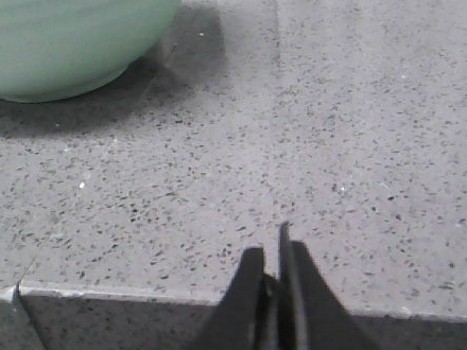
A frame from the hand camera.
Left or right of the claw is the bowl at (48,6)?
Left
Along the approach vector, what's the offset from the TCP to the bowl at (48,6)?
About 5.4 inches
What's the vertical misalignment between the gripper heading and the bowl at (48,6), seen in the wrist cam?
Up by 1.8 inches
